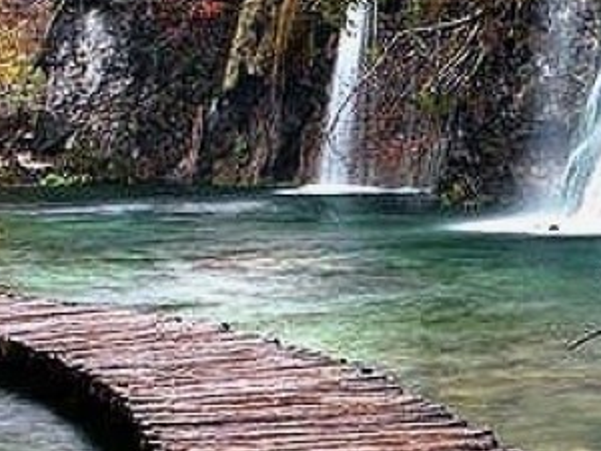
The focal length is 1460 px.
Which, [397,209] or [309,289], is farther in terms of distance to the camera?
[397,209]

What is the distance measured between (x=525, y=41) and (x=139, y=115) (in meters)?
15.1

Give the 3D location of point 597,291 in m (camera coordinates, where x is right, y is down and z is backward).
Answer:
(2.57, 0.57, -12.56)

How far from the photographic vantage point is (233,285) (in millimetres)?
14287

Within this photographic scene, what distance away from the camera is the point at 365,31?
28.9m

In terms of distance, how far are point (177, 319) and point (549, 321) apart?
116 inches

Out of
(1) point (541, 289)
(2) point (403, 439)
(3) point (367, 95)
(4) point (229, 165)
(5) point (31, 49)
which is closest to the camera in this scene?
(2) point (403, 439)

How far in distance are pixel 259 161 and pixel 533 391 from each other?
24.8 metres

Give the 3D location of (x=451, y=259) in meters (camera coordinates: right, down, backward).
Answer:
(1.63, 0.37, -15.67)

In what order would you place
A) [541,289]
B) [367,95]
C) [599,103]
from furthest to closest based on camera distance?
[367,95] → [599,103] → [541,289]

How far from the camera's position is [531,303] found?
39.6ft

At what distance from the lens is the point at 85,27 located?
37601 millimetres

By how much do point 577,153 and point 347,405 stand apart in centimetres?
1453

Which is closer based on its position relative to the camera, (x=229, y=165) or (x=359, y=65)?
(x=359, y=65)

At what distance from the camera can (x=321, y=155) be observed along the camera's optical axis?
3099cm

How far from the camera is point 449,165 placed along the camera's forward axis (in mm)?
24858

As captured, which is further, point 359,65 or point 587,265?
point 359,65

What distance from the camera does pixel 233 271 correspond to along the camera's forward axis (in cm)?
1543

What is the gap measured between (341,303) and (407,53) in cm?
1394

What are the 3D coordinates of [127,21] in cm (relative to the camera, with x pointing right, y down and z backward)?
(-441, -521, -3731)

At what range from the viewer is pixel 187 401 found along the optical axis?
730 cm

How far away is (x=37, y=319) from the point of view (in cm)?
1037

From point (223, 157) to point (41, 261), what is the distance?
17.7m
